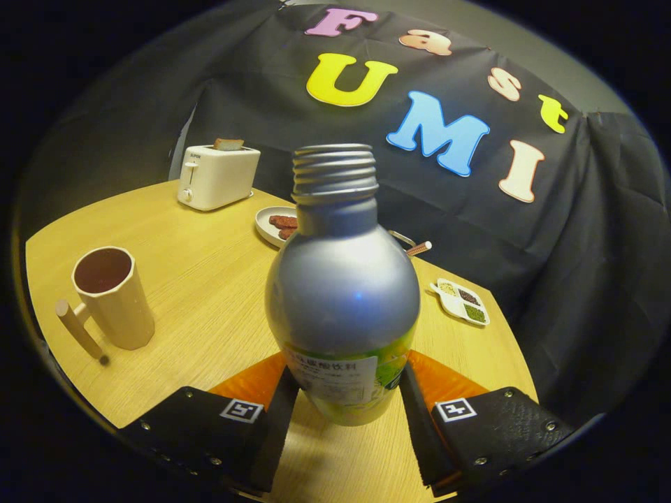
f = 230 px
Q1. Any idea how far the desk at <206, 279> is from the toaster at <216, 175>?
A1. about 302 mm

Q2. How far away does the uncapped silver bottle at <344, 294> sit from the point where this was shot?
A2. about 69 mm

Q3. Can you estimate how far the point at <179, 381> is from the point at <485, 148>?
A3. about 968 mm

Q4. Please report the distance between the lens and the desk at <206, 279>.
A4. about 301 mm

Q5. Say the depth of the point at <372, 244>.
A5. about 77 mm

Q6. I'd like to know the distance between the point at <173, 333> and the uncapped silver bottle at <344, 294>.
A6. about 251 mm

